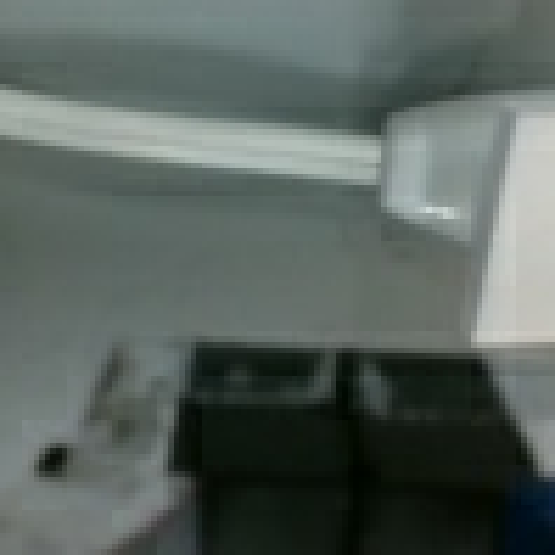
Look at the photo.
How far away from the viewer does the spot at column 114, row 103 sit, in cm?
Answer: Estimated at 12.3 centimeters.
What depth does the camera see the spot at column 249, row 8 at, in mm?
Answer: Approximately 117 millimeters.
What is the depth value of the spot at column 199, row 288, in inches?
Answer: Its depth is about 5.4 inches.
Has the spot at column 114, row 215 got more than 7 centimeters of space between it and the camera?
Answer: Yes.
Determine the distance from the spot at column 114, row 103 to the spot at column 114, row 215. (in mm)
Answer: About 18 millimeters, straight-line.
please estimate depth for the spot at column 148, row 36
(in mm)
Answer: 119 millimeters or so.
